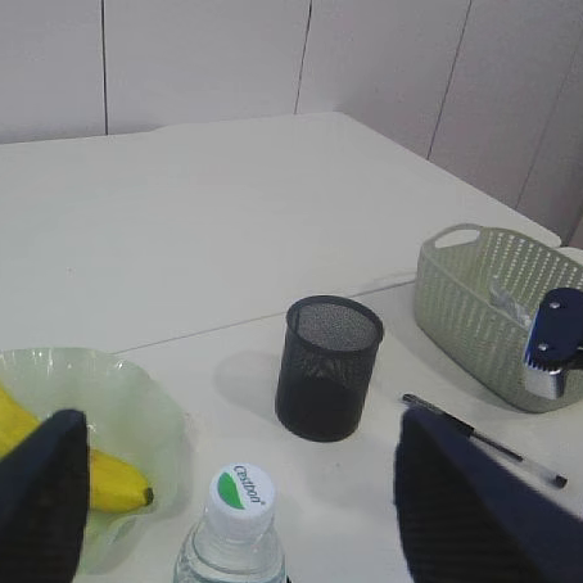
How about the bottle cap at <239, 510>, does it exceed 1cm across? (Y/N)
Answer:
Y
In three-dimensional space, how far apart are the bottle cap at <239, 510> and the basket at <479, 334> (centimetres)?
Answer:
41.2cm
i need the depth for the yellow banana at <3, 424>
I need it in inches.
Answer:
19.5in
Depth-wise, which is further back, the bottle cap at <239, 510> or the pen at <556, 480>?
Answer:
the pen
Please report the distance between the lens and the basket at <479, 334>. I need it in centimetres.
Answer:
61.6cm
